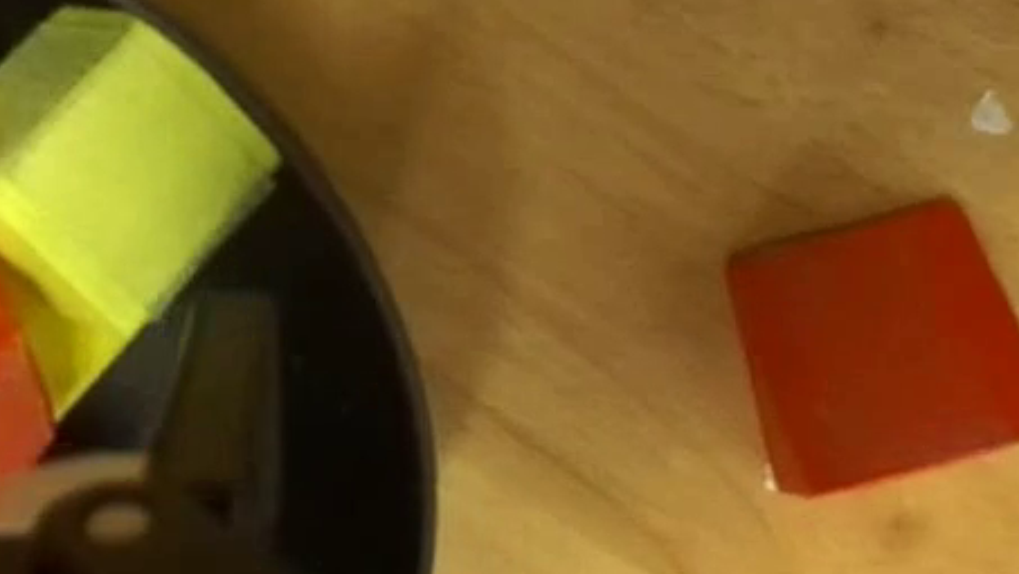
the red block near (887, 350) aperture needed: 4.1 centimeters
the red block near (887, 350) camera range: 25.5 centimeters
